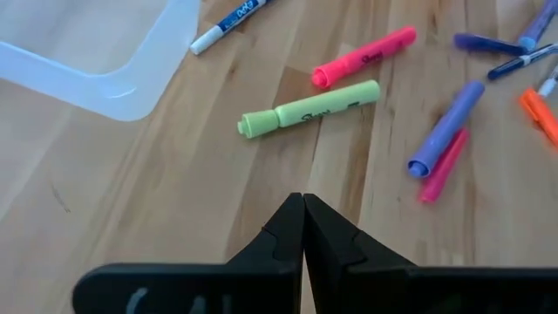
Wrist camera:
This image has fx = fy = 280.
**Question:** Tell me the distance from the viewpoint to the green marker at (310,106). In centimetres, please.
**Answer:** Depth: 22.1 cm.

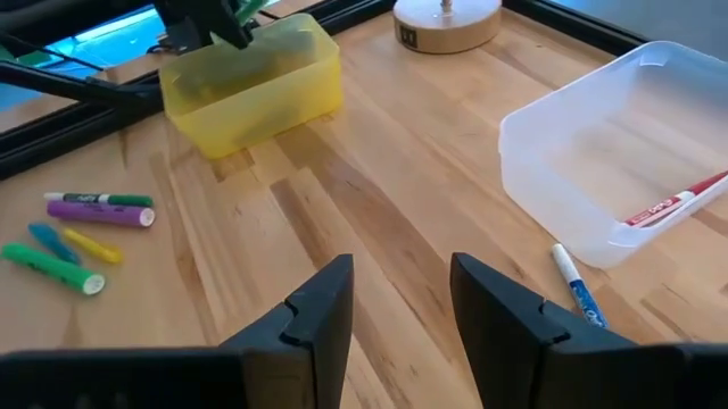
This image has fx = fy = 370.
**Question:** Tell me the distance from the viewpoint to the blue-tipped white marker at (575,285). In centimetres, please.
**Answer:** Depth: 25.5 cm.

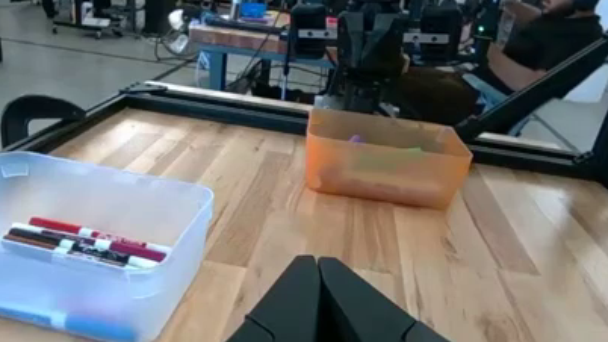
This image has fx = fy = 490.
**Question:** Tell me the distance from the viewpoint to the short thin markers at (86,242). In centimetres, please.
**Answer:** Depth: 38.7 cm.

